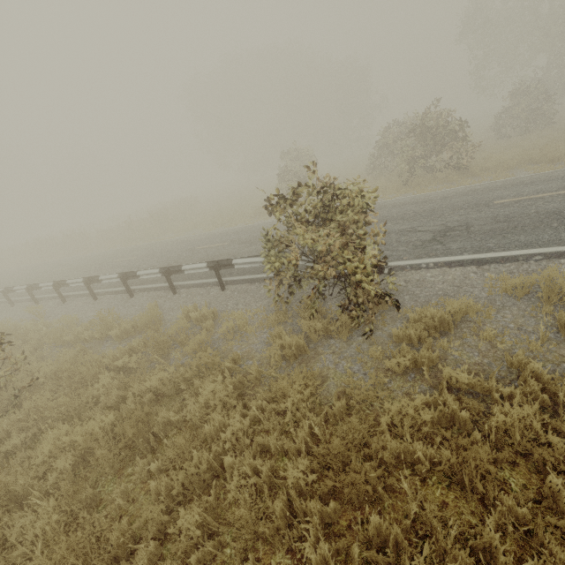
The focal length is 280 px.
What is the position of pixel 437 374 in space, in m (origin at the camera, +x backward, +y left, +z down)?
(-3.98, -2.18, 1.30)

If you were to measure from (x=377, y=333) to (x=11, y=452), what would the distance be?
6574 millimetres

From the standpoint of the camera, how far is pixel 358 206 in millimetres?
4828

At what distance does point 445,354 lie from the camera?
4.21 meters

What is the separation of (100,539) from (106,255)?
1854cm

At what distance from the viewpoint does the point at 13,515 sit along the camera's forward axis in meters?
3.39

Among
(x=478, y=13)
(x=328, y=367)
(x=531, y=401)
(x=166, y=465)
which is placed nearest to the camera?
(x=531, y=401)

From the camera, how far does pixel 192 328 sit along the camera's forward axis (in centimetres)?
693

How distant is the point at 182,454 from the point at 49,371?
15.0ft

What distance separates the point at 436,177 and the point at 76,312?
17.8 metres

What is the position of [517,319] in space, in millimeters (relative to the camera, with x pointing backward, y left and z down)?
(-4480, -3731, 581)

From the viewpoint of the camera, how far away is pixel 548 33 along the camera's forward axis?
915 inches

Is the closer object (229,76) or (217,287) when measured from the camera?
(217,287)

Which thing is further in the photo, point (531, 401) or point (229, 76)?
point (229, 76)

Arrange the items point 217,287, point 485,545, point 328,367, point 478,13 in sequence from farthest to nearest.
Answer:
point 478,13
point 217,287
point 328,367
point 485,545

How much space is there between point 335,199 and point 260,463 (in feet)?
13.0

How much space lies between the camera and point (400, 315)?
5.29 metres

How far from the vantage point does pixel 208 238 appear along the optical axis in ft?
48.8

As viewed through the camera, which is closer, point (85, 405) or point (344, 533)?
point (344, 533)

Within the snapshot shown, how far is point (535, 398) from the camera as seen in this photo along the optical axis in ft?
10.8

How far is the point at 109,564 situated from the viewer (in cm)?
286
